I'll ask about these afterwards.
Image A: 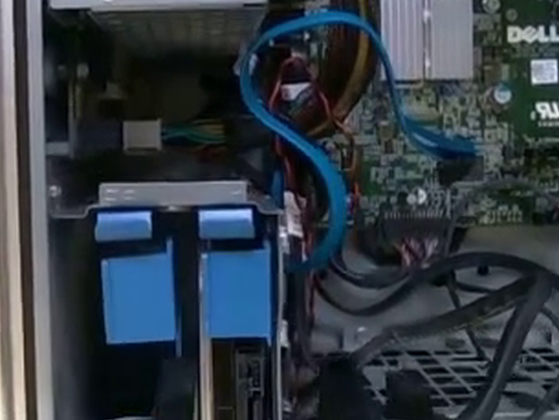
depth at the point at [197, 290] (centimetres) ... 22.5
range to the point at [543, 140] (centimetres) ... 36.6
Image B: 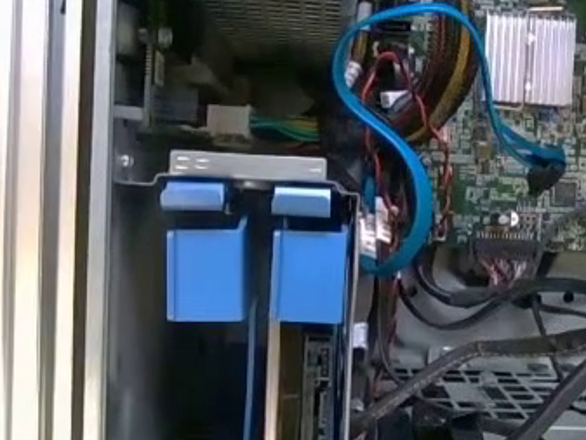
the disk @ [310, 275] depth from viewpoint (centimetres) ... 19.6
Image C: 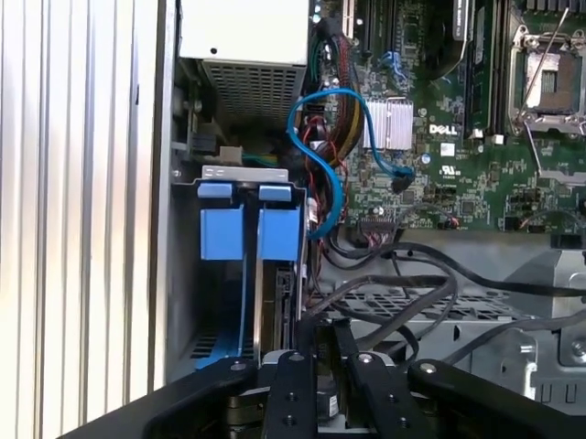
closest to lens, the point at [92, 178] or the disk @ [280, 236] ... disk @ [280, 236]
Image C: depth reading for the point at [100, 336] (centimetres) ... 33.0
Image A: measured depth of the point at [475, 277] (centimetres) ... 38.0
